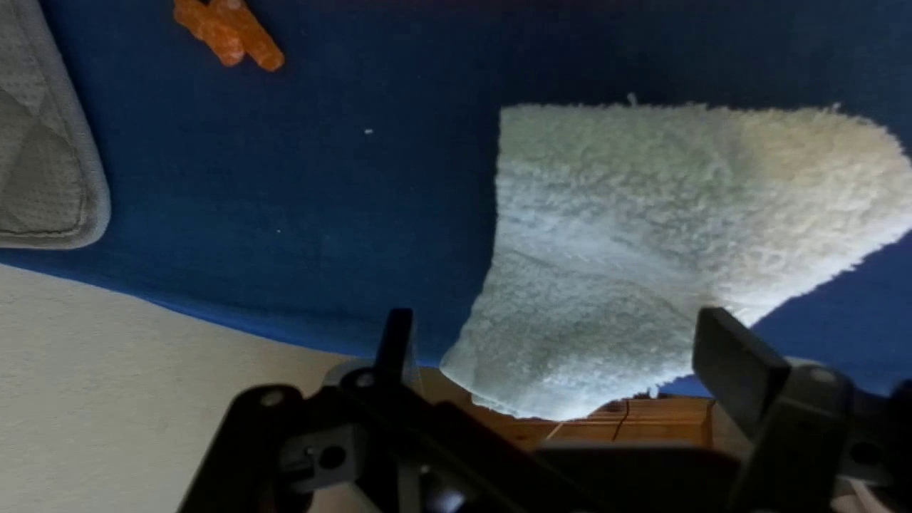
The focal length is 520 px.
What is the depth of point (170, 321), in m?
0.73
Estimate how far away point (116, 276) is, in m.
0.26
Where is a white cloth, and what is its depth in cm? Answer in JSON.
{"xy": [655, 221], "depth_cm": 15.0}
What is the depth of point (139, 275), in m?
0.26
